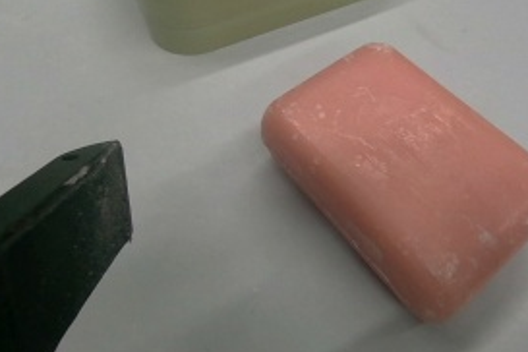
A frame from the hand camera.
Prompt: the depth at the pink soap bar?
1. 11.4 cm
2. 22.4 cm
Response: 1

Prompt: Any idea how wide the pink soap bar is?
1. 11.9 cm
2. 7.4 cm
3. 4.6 cm
4. 2.9 cm
Response: 2

